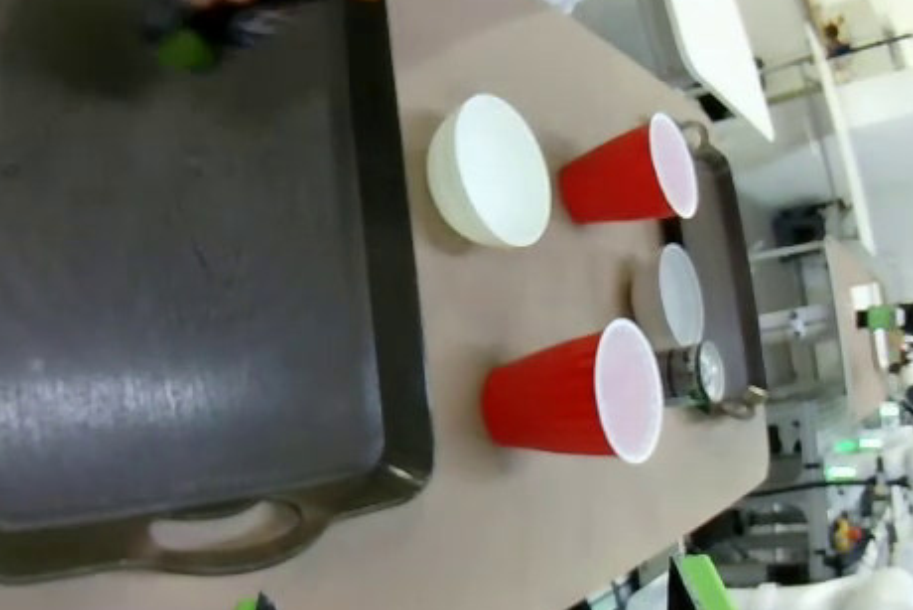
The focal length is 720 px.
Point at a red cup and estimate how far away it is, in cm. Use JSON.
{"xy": [588, 394], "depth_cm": 45.0}
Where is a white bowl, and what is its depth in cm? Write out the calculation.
Position in the image: (487, 165)
Edges: (454, 110), (522, 245)
Apparent size = √((522 - 454)² + (245 - 110)²) = 151 px
Actual size ≈ 10.5 cm
Depth = focal length × actual size / apparent size = 720 × 10.5 / 151 = 50.1 cm
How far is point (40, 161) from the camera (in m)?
0.290
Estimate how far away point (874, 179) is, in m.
4.304
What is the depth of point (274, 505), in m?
0.362
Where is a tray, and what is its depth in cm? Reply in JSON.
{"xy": [177, 324], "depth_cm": 33.7}
